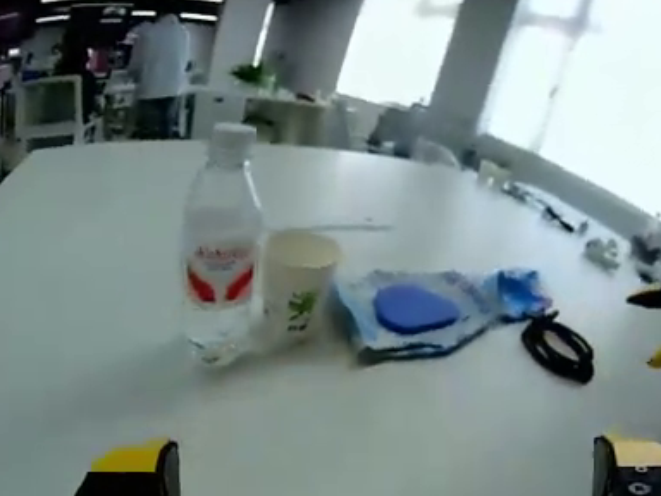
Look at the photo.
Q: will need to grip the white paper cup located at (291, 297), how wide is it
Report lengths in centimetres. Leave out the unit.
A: 5.3
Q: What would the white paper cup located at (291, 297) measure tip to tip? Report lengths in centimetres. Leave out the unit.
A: 9.5
